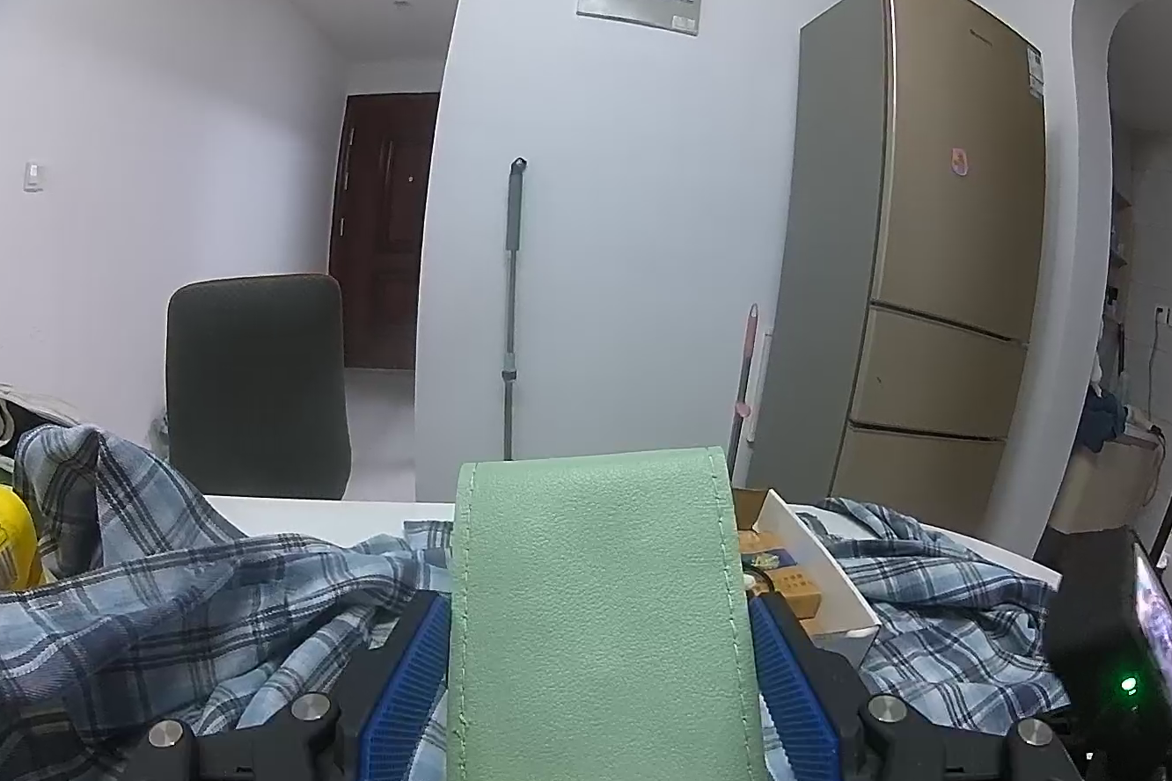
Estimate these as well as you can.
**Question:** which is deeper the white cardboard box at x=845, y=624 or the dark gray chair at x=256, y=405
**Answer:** The dark gray chair

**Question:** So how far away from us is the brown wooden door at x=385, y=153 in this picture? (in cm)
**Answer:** 327.9 cm

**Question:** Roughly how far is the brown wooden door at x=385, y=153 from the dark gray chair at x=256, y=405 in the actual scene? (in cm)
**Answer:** 333.9 cm

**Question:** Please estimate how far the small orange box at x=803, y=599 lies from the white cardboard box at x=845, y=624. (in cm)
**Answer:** 3.6 cm

